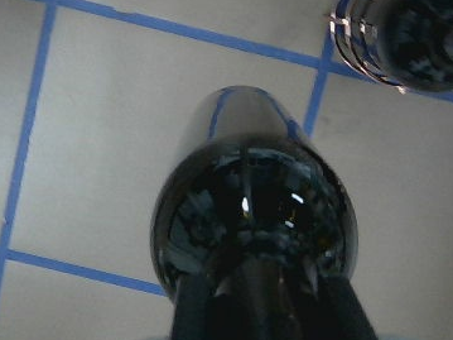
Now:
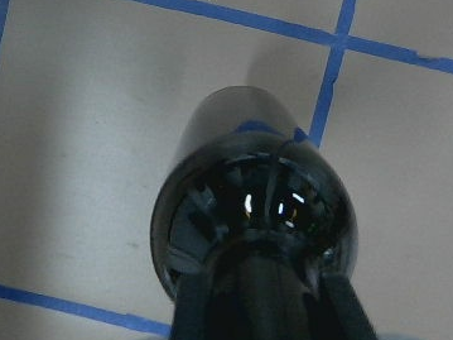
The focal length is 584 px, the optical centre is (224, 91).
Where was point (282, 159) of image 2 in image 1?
moved
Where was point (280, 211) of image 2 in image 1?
moved
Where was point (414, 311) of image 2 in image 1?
[121, 216]
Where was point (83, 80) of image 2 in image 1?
out of view
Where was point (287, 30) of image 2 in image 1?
out of view
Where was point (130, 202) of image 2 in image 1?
out of view
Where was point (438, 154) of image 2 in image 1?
[135, 91]
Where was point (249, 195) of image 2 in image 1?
moved
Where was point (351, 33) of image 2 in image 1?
out of view
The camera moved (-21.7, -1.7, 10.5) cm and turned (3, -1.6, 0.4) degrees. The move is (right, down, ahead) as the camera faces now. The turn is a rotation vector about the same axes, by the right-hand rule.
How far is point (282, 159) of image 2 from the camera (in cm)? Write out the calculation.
In image 1: it moved, so can't triangulate
Estimated depth ≈ 19.0 cm
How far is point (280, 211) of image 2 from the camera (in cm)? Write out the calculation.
In image 1: it moved, so can't triangulate
Estimated depth ≈ 17.8 cm
